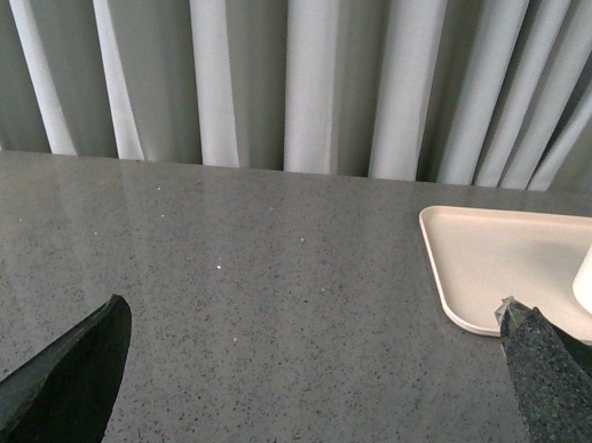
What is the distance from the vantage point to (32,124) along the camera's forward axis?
726mm

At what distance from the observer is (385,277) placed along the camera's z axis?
0.494 metres

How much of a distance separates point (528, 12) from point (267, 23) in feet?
1.059

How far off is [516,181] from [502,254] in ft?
0.652

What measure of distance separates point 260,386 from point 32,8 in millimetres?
556

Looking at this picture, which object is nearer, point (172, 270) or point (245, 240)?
point (172, 270)

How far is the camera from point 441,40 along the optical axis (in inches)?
23.62

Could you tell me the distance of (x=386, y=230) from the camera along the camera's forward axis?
573 millimetres

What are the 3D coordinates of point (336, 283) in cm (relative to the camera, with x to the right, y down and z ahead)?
(4.1, 6.5, 48.1)

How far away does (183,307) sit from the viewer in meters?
0.436

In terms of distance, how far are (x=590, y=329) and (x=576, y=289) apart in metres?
0.046

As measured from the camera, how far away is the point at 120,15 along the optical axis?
56.3 centimetres

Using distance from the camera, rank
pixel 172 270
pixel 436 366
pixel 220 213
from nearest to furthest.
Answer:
pixel 436 366 → pixel 172 270 → pixel 220 213

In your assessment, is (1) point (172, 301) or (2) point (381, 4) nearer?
(1) point (172, 301)

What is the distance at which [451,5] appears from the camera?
0.576 meters

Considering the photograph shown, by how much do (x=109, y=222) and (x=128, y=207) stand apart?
1.64 inches

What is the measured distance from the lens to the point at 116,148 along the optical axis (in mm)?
738

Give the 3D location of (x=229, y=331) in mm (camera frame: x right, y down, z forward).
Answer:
(-61, 100, 414)

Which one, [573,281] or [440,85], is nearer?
[573,281]

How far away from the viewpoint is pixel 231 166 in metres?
0.711

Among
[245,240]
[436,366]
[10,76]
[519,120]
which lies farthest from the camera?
[10,76]

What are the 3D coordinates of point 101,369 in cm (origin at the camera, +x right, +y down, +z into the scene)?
(-3.7, 2.8, 8.4)

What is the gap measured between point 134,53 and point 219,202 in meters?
0.231
